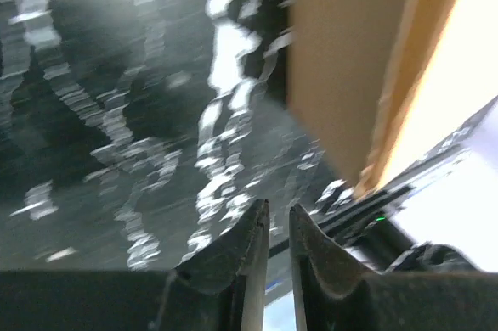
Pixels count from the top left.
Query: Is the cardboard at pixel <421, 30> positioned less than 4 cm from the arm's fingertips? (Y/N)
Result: N.
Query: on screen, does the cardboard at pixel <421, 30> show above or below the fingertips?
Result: Above.
